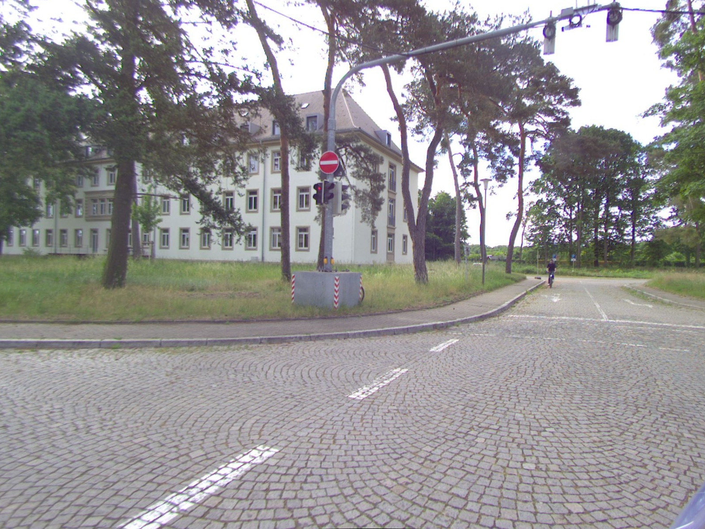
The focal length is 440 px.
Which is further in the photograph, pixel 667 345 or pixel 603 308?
pixel 603 308

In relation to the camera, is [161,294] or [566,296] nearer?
[161,294]

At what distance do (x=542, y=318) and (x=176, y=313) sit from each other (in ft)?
30.6

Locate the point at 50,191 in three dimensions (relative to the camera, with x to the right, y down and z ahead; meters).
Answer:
(-31.51, -7.33, 47.24)

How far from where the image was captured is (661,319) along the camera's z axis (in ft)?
39.0

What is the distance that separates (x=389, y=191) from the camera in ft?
145

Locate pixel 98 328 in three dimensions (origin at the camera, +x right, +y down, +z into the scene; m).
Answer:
(-4.90, 1.18, 8.71)

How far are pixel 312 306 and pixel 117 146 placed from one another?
5739mm

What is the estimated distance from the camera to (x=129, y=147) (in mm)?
10200

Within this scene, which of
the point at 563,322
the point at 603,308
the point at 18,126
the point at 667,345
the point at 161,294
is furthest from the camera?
the point at 603,308

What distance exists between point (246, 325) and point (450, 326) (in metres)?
4.82

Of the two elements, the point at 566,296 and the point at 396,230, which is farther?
the point at 396,230

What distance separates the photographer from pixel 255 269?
2853 cm

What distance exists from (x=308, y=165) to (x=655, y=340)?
10760mm

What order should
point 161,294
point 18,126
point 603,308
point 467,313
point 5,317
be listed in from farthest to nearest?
point 603,308, point 161,294, point 467,313, point 5,317, point 18,126

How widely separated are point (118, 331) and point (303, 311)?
12.9 feet

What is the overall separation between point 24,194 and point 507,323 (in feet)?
173

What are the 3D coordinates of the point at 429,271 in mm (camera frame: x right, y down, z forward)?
(3541, 315, 19925)

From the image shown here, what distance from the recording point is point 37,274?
15984mm

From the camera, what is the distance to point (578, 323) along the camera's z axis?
10.8 m

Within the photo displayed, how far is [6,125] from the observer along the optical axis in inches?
319

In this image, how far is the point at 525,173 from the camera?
36.7 meters

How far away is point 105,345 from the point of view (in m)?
7.74
